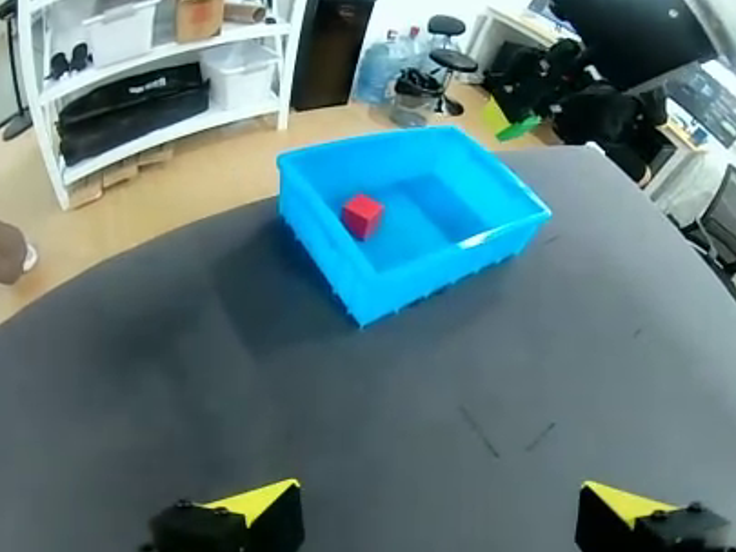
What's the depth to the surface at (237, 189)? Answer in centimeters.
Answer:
About 144.9 centimeters from the camera.
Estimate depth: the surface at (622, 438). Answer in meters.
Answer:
Its depth is about 0.284 meters.
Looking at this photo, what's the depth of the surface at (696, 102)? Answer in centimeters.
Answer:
It's about 162.7 centimeters away.
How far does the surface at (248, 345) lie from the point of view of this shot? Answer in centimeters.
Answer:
It's 29.2 centimeters away.
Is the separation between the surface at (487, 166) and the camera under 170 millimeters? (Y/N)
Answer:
N
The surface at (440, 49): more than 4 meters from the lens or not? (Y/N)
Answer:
N
